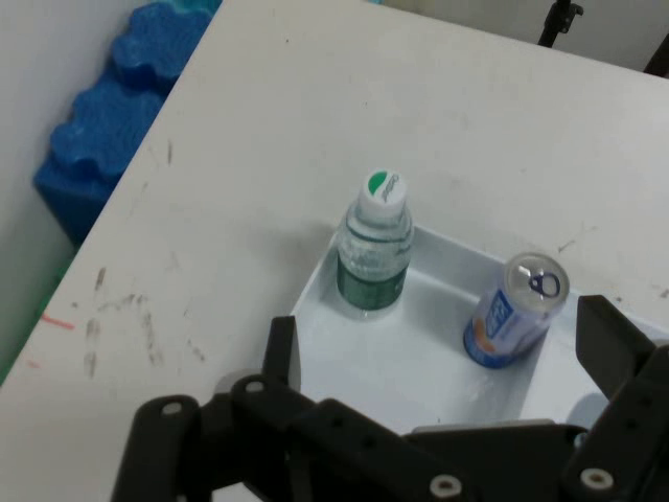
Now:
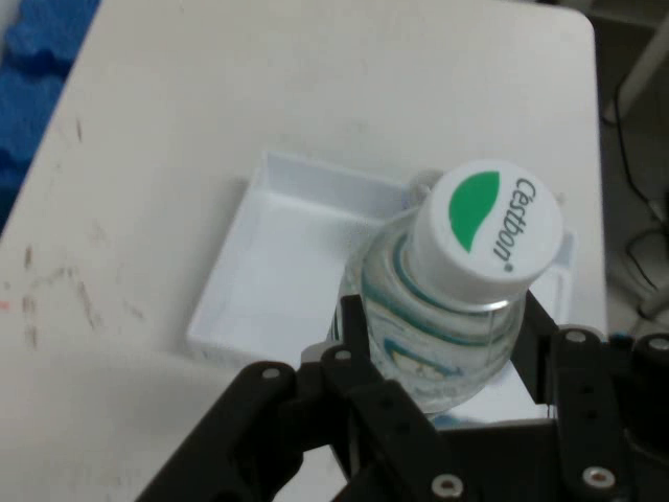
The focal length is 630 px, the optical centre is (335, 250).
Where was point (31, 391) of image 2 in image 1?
[81, 422]
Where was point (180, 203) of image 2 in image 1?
[259, 242]
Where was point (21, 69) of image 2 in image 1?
[122, 81]
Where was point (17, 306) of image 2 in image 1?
[81, 330]
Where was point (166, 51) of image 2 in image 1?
[268, 82]
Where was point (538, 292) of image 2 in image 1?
hidden
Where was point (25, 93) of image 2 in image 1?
[123, 107]
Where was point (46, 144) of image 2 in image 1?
[135, 164]
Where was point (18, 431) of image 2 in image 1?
[61, 463]
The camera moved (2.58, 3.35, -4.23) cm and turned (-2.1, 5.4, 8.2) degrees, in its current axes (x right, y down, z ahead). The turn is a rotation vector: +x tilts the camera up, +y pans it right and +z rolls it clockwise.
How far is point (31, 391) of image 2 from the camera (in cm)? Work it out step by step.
Match in image 1: (81, 422)
Lens distortion: small
Without the rotation = (81, 422) rotated by (2.1, -5.4, -8.2) degrees = (39, 444)
Shift in y = 444 - 391 = 53 px
Pixels from centre = 444 - 250 = 194 px
Depth = (focal length · move down - pixels from centre · move ahead) / shift = (630 · 3.35 - 194 · (-4.23)) / 53 = (2110.5 - (-820.62)) / 53 = 2931.12 / 53 = 55.3 cm
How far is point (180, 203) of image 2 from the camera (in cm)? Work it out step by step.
Match in image 1: (259, 242)
Lens distortion: small
Without the rotation = (259, 242) rotated by (2.1, -5.4, -8.2) degrees = (196, 234)
Shift in y = 234 - 203 = 31 px
Pixels from centre = 234 - 250 = -16 px
Depth = (focal length · move down - pixels from centre · move ahead) / shift = (630 · 3.35 - (-16) · (-4.23)) / 31 = (2110.5 - 67.68) / 31 = 2042.82 / 31 = 65.9 cm
